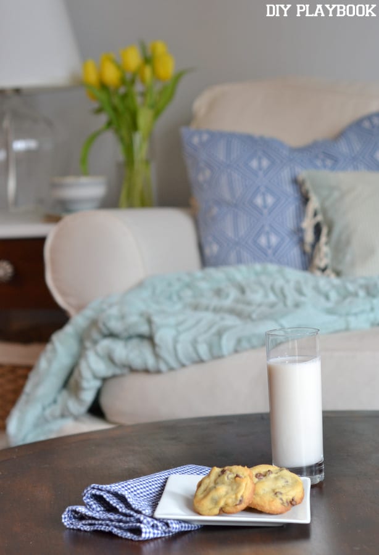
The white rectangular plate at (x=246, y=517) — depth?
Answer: 1.130 m
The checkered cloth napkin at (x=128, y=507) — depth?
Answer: 1.181 m
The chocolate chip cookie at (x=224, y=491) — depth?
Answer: 1.130 m
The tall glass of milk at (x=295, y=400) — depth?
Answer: 1.251 m
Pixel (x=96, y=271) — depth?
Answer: 2.379 m
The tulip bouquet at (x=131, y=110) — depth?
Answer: 3.203 m
